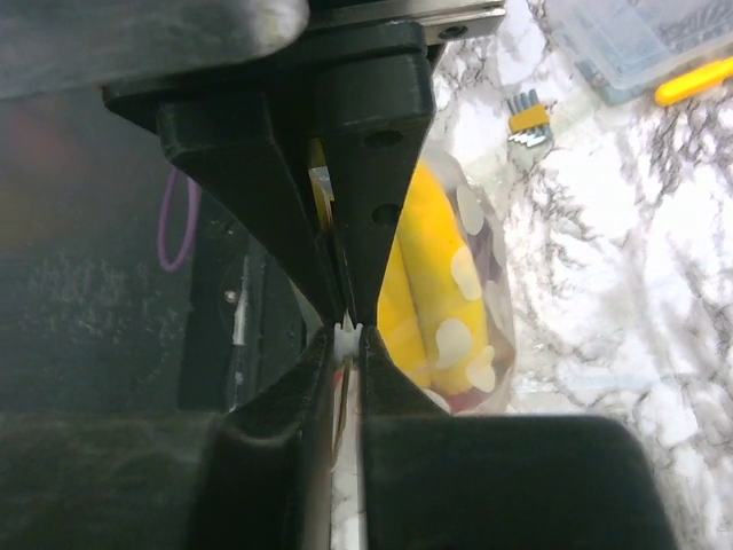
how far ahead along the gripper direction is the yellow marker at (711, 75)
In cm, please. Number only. 30.2
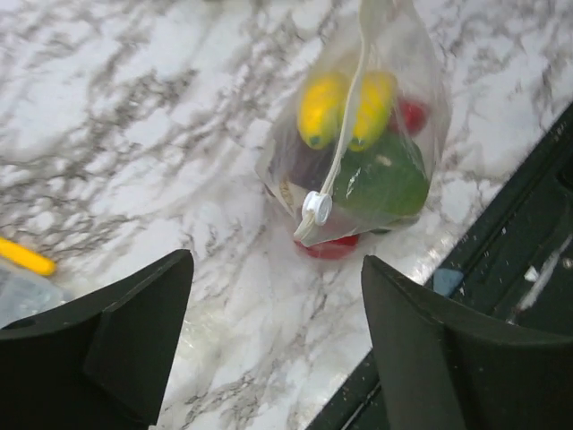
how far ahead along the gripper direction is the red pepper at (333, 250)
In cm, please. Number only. 13.1
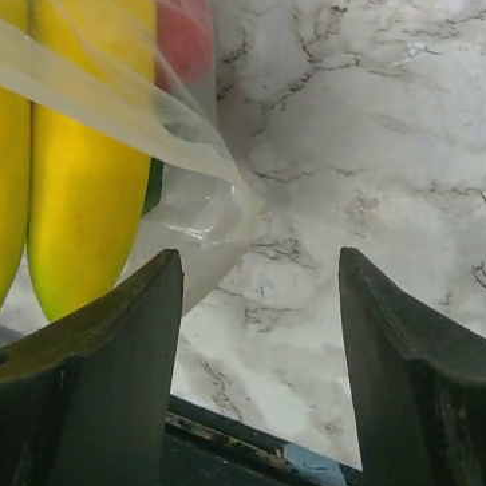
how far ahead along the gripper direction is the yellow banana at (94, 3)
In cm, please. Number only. 5.4
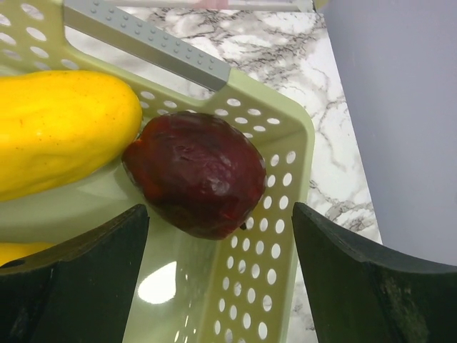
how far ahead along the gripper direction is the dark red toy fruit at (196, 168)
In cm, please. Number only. 1.1
